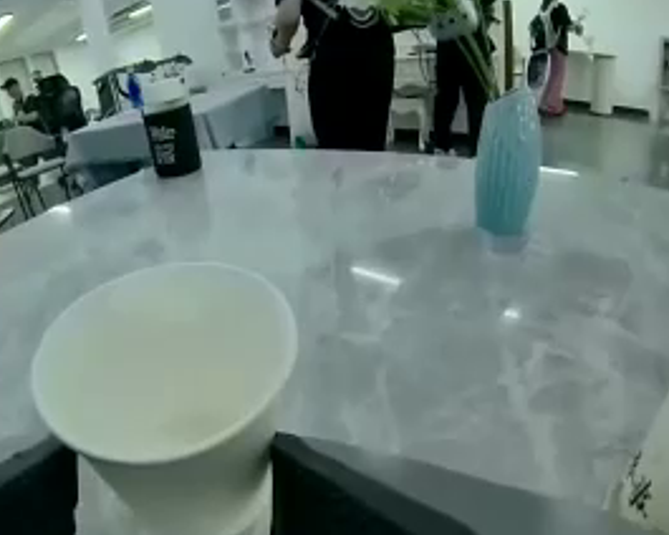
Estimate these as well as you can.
Q: which is deeper the spot at pixel [440, 122] or the spot at pixel [273, 273]
Reply in plain English.
A: My answer is the spot at pixel [440, 122].
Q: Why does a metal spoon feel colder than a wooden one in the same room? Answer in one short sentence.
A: Metal conducts heat away from your hand faster than wood does.
Q: What's the range from the camera to the cup @ [167, 374]? Reply in plain English.
A: 0.10 m or so.
Q: Depth reading at the spot at pixel [69, 112]? Reply in plain English.
A: 2.77 m.
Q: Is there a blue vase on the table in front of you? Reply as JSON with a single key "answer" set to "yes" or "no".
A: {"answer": "yes"}
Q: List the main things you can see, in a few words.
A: cup, vase with stems, black-and-white container, tables, chairs, people
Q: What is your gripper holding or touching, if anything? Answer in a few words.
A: a white cup
Q: Camera distance of the spot at pixel [59, 46]? Reply in plain English.
A: The depth is 3.57 m.
